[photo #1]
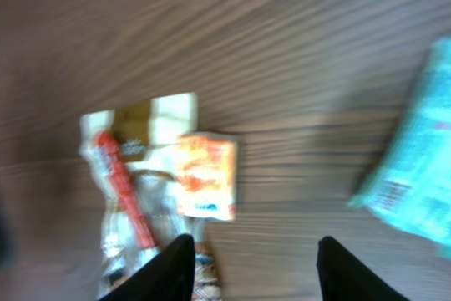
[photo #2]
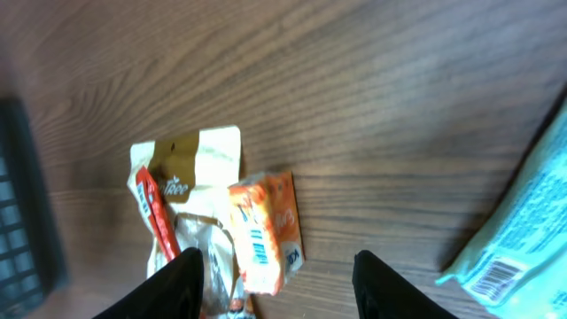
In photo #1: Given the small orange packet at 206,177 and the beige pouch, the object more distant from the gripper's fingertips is the beige pouch.
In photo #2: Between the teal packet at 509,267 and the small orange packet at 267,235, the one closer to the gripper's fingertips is the small orange packet.
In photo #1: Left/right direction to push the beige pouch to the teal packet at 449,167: right.
